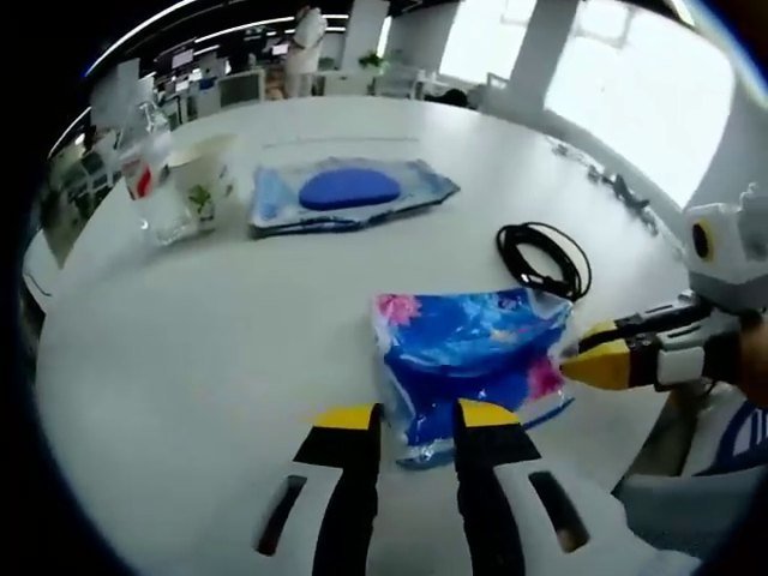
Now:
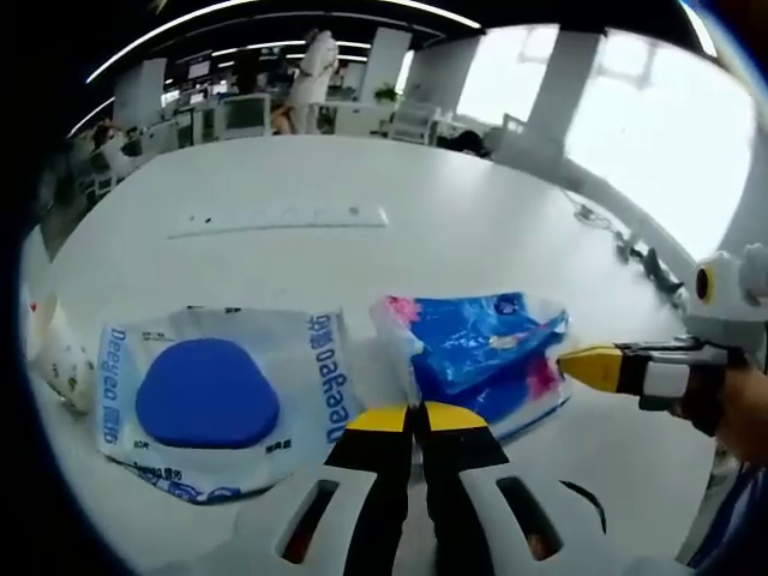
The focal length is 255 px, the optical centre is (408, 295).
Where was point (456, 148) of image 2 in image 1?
[443, 102]
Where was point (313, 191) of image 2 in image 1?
[363, 125]
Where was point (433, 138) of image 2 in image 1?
[420, 97]
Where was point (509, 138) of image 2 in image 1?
[493, 94]
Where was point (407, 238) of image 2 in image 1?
[436, 146]
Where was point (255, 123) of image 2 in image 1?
[249, 97]
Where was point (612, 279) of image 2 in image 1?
[579, 186]
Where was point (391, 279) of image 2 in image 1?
[435, 159]
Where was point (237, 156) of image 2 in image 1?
[277, 111]
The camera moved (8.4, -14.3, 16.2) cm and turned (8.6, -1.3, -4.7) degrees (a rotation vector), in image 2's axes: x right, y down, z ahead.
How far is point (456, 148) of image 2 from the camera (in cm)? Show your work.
In image 1: (443, 102)
Lens distortion: too large to triangulate
Estimated depth ≈ 208.0 cm
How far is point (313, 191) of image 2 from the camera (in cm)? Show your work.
In image 1: (363, 125)
Lens distortion: too large to triangulate
Estimated depth ≈ 34.3 cm
